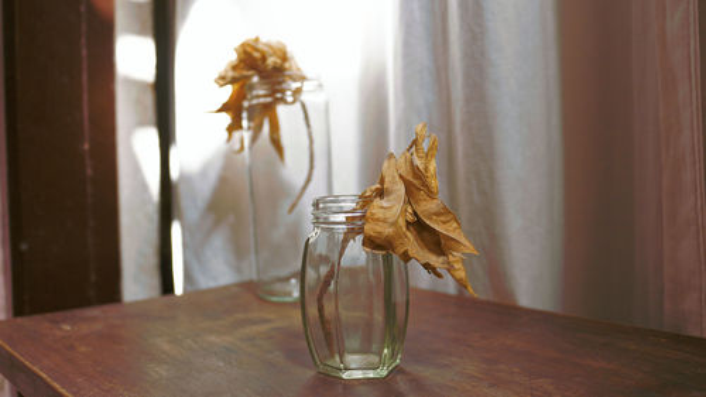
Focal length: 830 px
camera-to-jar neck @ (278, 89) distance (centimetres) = 92.2
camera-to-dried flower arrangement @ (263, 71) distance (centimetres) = 92.5
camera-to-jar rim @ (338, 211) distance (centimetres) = 66.0
